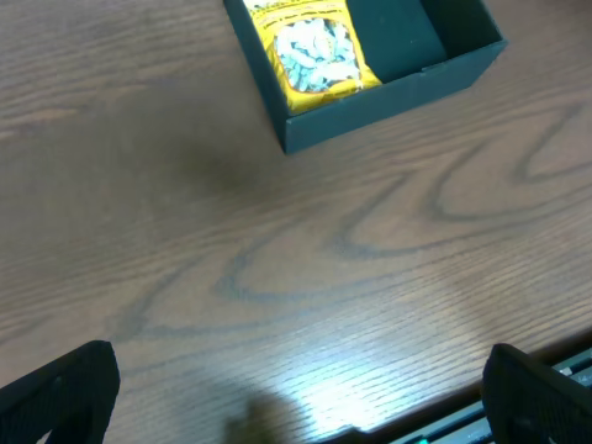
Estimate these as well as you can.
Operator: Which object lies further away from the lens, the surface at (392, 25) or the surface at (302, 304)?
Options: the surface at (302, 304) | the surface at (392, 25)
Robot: the surface at (392, 25)
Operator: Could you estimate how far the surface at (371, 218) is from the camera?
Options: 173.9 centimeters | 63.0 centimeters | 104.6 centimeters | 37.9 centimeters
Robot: 37.9 centimeters
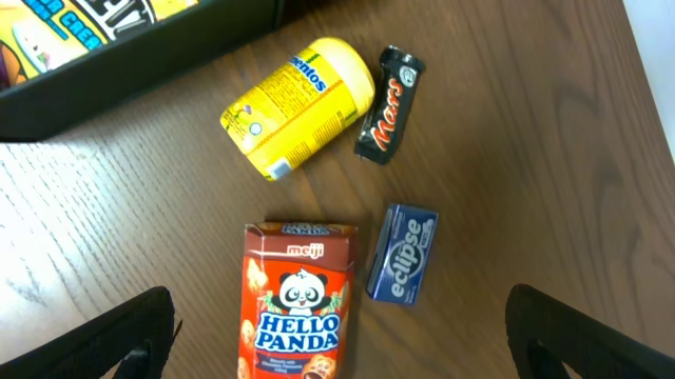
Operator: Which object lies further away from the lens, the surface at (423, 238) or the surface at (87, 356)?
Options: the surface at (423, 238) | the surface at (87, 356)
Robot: the surface at (423, 238)
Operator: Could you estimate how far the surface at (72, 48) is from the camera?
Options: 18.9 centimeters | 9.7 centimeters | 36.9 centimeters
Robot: 18.9 centimeters
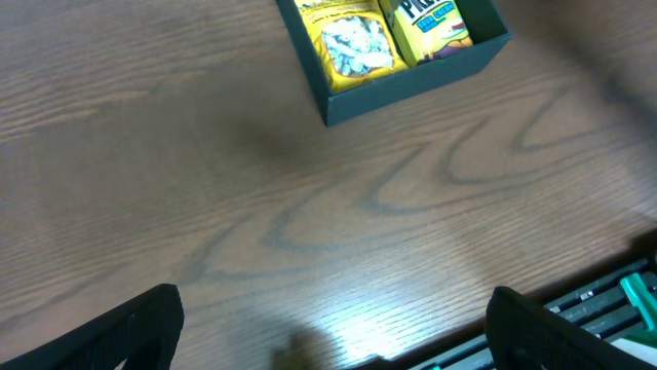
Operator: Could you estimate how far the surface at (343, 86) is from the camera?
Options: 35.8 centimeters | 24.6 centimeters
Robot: 35.8 centimeters
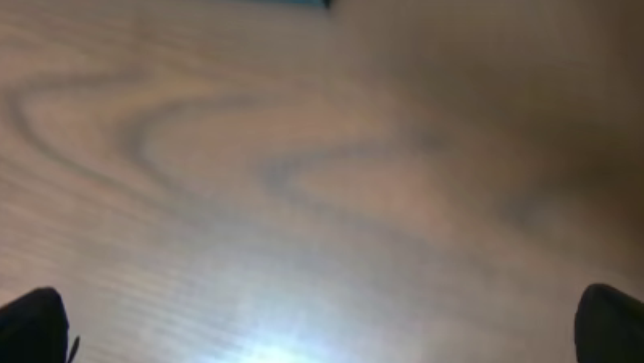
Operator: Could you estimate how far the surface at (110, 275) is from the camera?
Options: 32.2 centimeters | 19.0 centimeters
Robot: 32.2 centimeters
